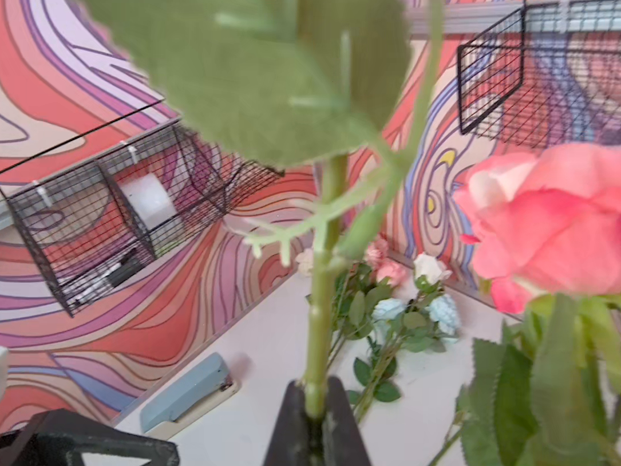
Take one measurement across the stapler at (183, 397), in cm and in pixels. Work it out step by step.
True span ≈ 6.7 cm
Edges: (172, 382), (198, 418)
Apparent span = √((198 − 172)² + (418 − 382)²) = 44 px
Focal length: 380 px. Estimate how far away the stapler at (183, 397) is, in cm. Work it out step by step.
Distance = focal length × true span / apparent span = 380 × 6.7 / 44 = 57.9 cm
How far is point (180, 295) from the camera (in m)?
0.739
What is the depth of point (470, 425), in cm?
19.4
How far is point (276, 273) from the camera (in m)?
0.891
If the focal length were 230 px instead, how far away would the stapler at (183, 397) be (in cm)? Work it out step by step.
Distance = focal length × true span / apparent span = 230 × 6.7 / 44 = 35.0 cm
